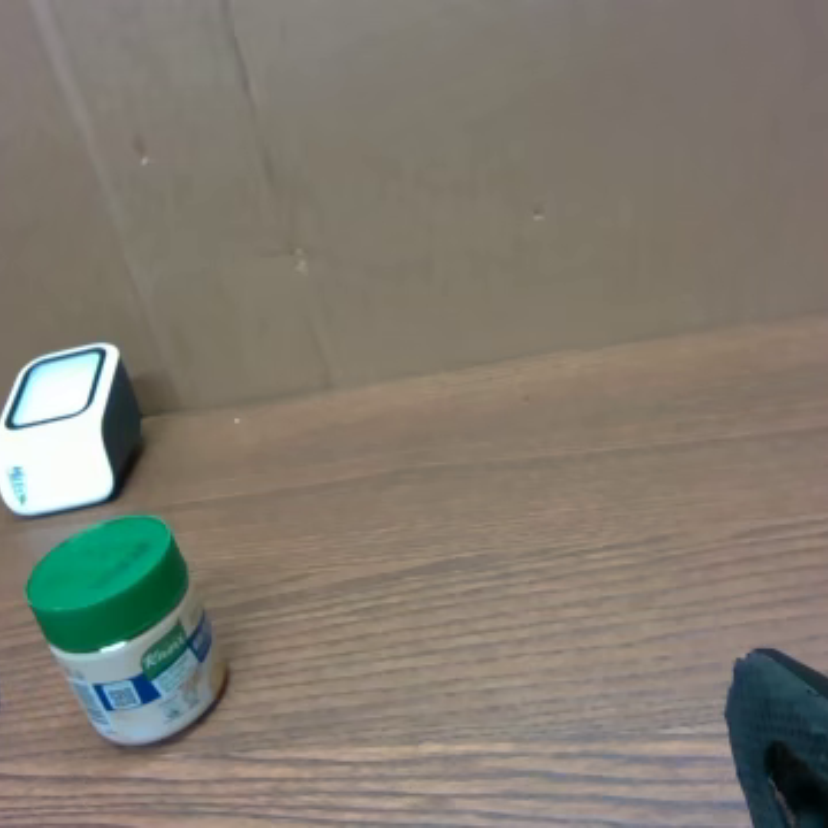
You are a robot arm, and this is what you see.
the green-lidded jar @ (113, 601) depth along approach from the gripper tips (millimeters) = 171
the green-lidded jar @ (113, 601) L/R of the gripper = left
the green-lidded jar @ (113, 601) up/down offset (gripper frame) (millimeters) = down 125
